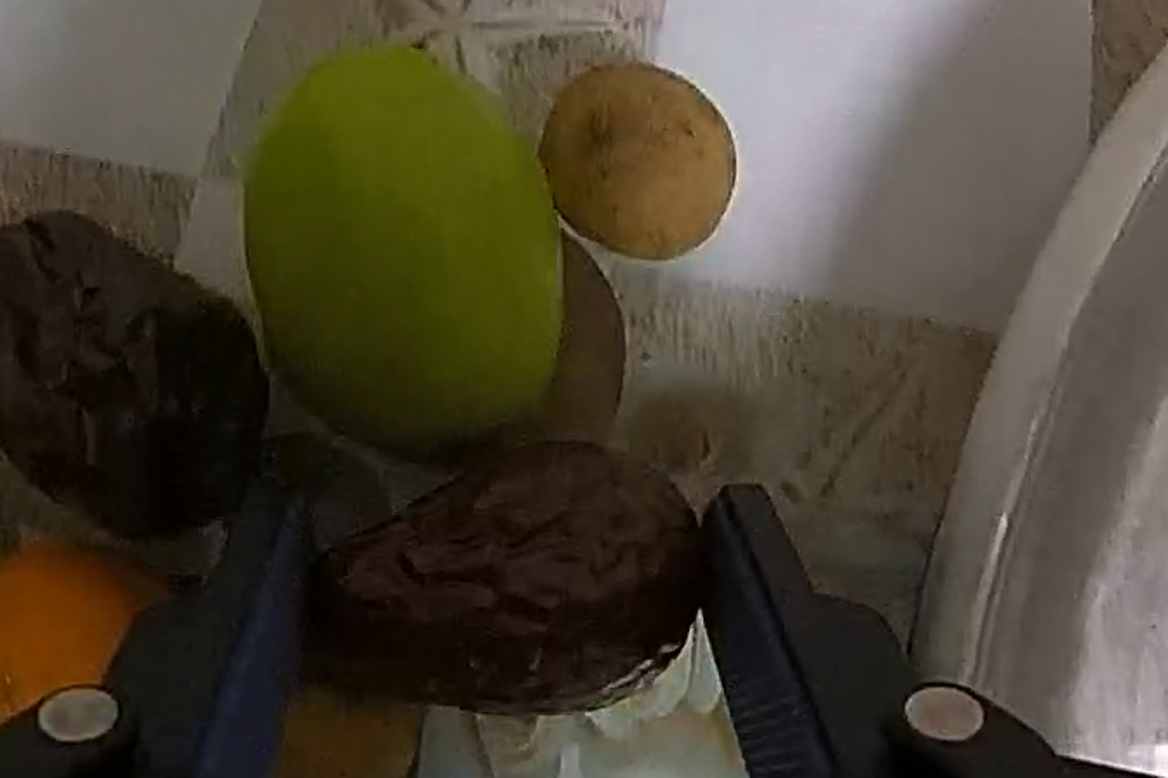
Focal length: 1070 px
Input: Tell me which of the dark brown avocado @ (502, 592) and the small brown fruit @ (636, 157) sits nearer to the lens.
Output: The dark brown avocado
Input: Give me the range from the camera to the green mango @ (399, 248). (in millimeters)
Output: 118 mm
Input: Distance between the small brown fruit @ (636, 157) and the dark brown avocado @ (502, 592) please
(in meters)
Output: 0.06 m
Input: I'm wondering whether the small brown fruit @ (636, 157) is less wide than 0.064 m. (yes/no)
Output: Yes
